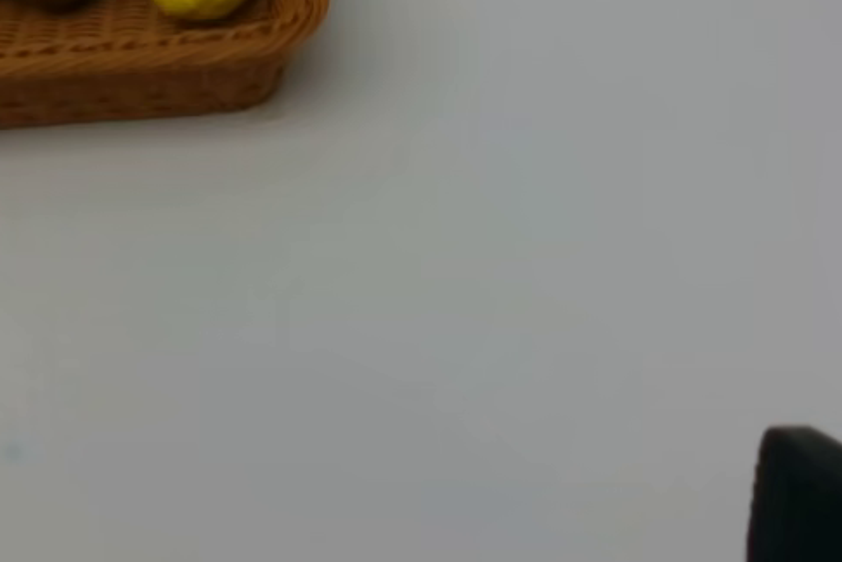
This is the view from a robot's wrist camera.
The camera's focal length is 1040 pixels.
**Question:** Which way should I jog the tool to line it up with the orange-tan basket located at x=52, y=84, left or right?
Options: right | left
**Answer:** left

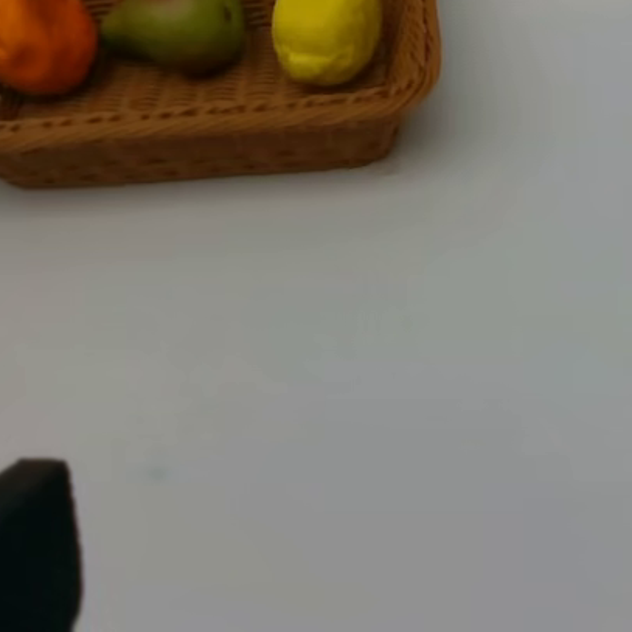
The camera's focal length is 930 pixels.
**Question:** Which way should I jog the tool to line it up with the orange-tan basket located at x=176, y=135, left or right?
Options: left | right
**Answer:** left

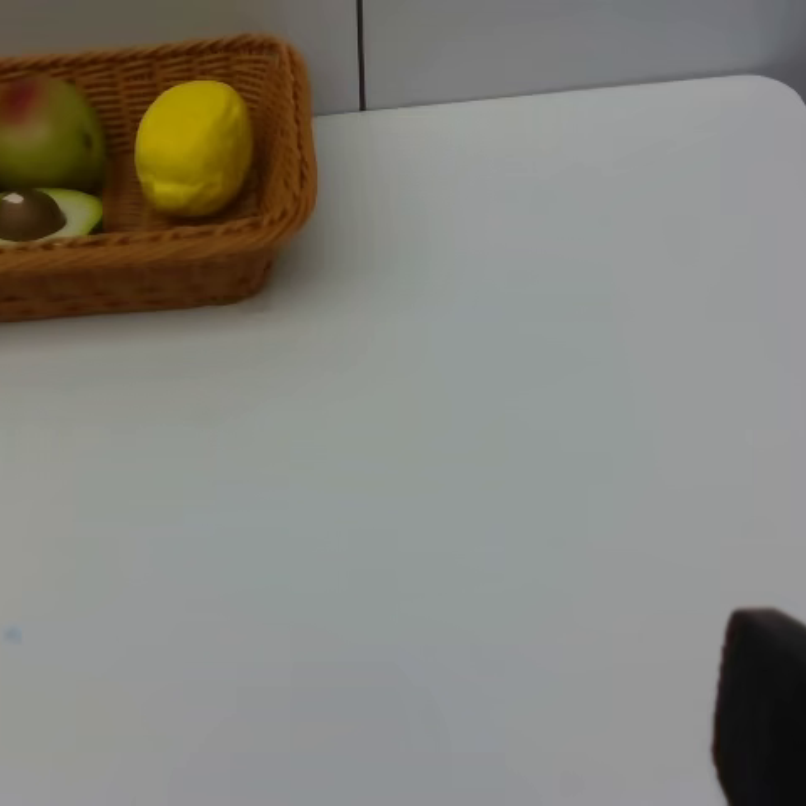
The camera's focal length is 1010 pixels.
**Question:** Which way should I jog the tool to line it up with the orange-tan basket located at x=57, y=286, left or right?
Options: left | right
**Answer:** left

